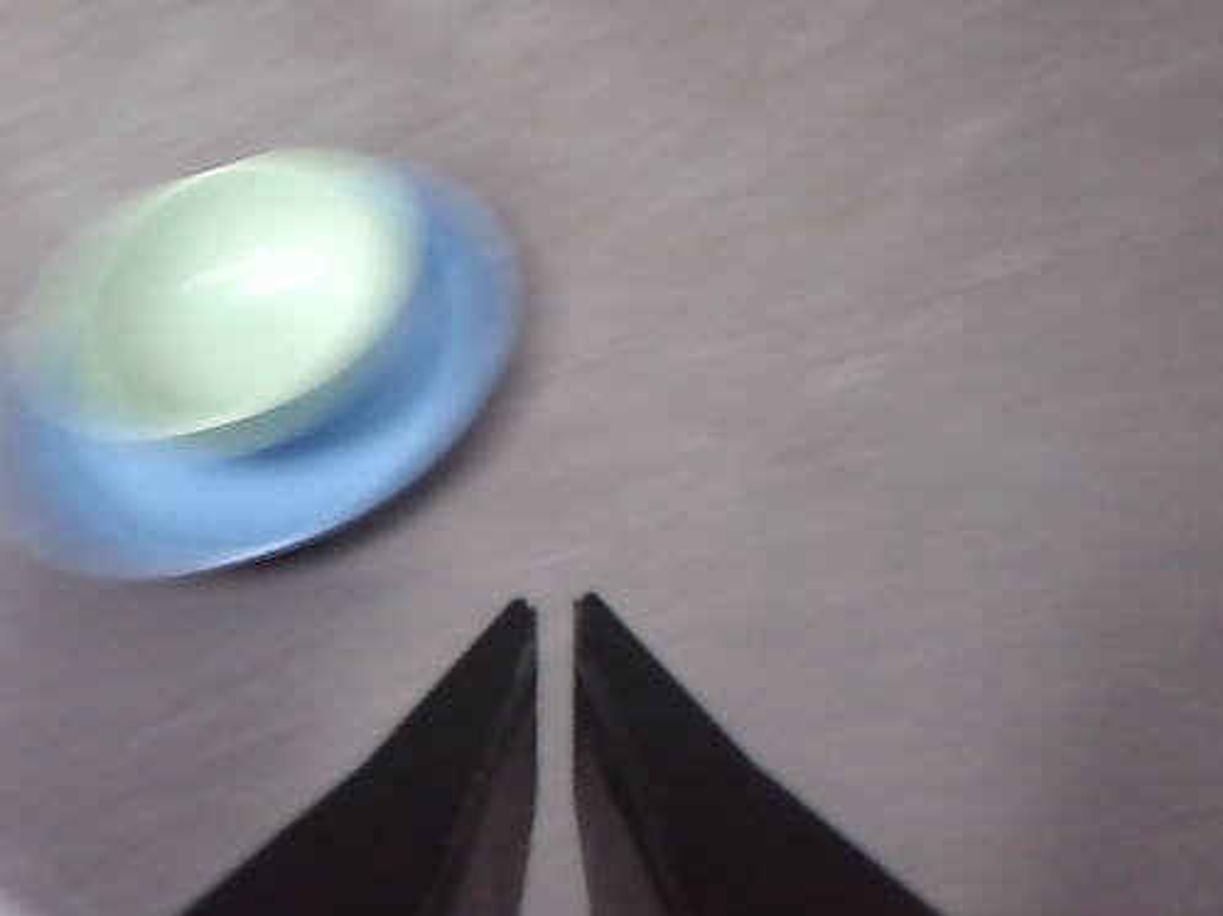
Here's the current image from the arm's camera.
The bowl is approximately 0.182 m in width.
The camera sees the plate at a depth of 0.441 m.
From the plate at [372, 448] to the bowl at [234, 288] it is 0.104 m.
